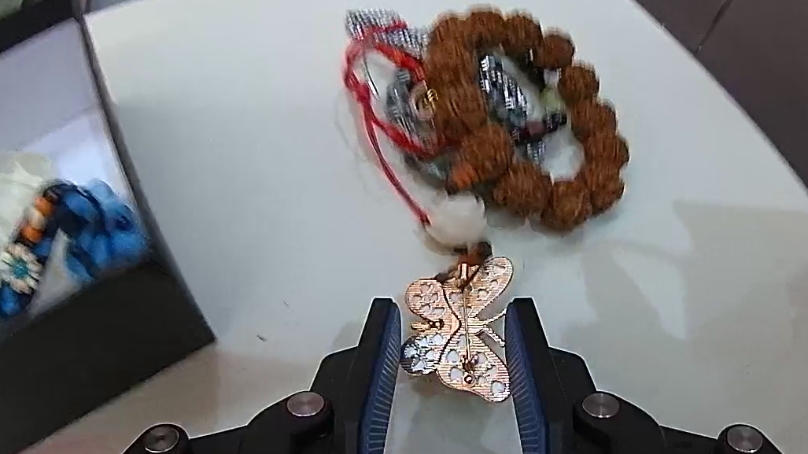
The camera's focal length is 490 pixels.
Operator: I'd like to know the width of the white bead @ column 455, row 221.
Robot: 0.7 inches
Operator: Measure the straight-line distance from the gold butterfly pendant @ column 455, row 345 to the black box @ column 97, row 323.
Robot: 3.6 inches
